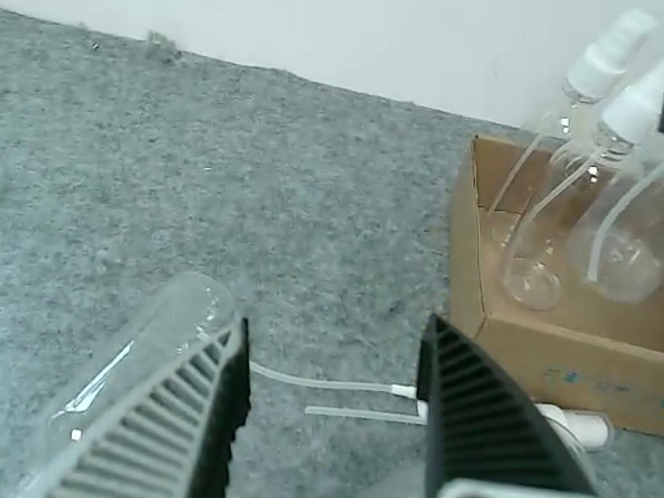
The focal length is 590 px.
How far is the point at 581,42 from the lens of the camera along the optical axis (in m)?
0.446

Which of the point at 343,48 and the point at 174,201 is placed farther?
the point at 343,48

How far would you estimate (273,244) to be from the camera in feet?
1.152

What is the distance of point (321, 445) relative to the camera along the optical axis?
0.262 metres

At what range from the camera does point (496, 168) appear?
378 millimetres

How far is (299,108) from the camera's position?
465mm

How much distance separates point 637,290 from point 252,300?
0.232 m

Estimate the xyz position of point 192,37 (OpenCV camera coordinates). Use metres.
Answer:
(-0.119, -0.181, 0.497)

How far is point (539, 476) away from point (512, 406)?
0.016 m

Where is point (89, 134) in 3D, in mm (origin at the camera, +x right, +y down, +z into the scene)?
(-168, -79, 401)

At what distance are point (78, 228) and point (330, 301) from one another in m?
0.152

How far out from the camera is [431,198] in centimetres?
40.9

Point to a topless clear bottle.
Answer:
[149,343]

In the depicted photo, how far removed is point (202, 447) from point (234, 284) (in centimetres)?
23.6

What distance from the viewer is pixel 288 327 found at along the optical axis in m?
0.307

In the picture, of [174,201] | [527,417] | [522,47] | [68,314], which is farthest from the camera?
[522,47]

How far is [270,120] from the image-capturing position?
0.446 m

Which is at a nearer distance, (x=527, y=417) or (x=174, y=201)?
(x=527, y=417)
